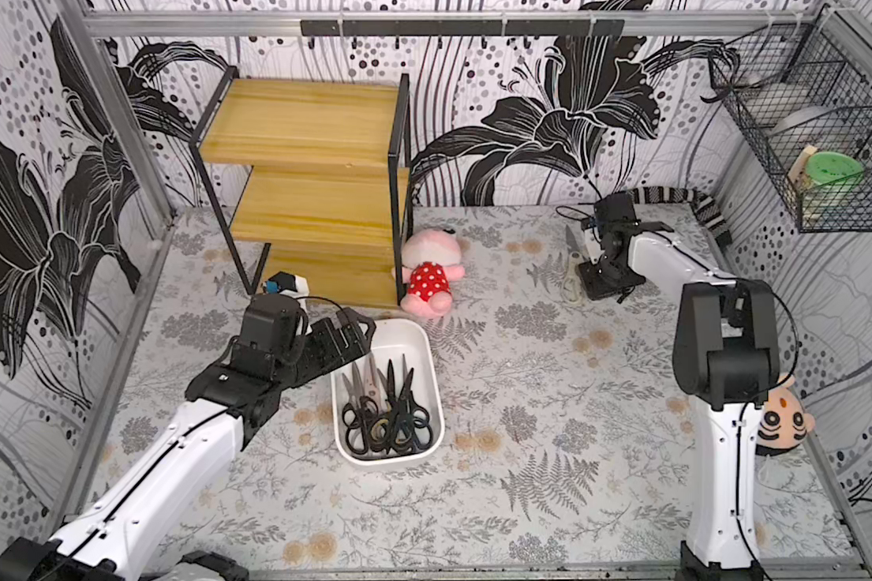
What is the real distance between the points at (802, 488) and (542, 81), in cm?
77.5
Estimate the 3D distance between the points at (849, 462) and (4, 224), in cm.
129.1
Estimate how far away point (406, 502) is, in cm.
85.6
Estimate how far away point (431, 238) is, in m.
1.07
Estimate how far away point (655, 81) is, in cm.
105.7
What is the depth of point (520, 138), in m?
1.14
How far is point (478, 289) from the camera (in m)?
1.10
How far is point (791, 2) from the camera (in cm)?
93.9
